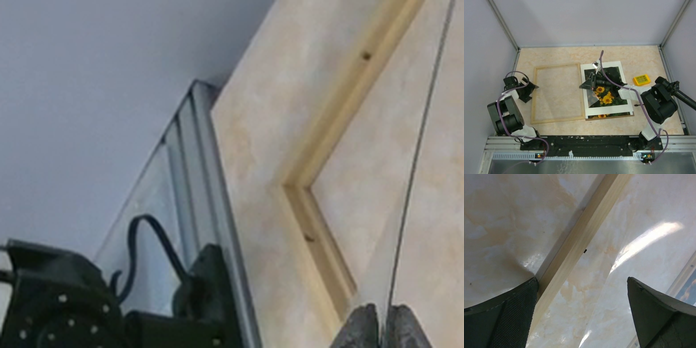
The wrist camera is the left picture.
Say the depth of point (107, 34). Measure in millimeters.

Close to 716 millimeters.

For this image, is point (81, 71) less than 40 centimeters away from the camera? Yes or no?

No.

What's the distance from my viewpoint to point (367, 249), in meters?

Estimated at 0.418 meters.

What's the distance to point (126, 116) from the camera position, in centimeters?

The depth is 77.0 centimeters.

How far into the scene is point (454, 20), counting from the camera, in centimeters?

Depth: 40.5 centimeters.

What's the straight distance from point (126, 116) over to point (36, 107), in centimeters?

The distance is about 7.8 centimeters.

